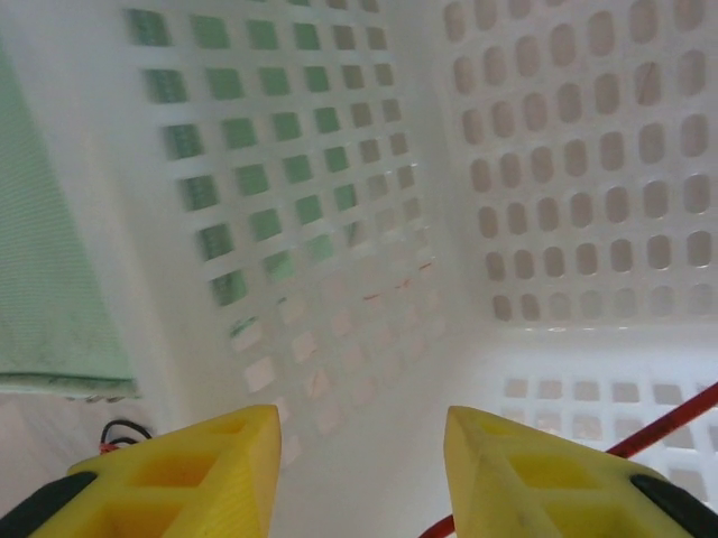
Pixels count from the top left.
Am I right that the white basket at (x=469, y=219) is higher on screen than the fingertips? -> Yes
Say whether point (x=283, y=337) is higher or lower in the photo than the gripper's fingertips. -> Higher
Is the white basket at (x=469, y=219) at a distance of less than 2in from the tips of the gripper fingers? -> No
